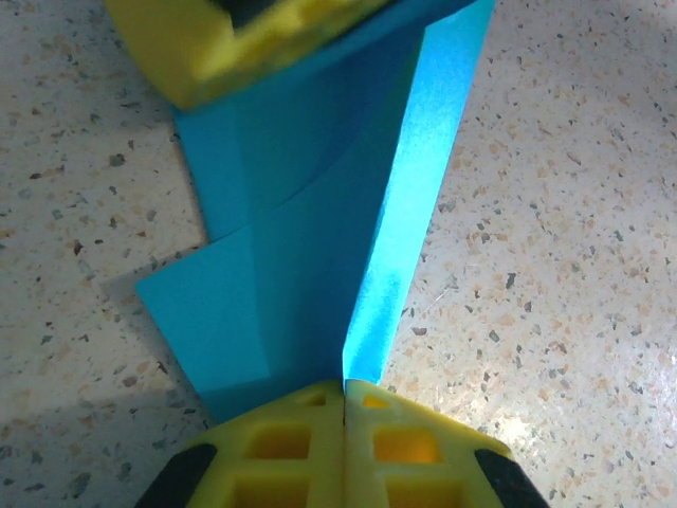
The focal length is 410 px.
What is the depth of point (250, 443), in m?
0.067
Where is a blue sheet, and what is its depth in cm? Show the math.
Position in the image: (315, 171)
Opposite edges: (187, 160), (424, 231)
Size in pixels = sqrt((424 - 187)^2 + (231 - 160)^2) = 247 px
True size ≈ 6.1 cm
Depth = focal length * true size / size in pixels = 410 * 6.1 / 247 = 10.1 cm
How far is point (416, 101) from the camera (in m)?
0.087
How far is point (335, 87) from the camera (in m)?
0.107
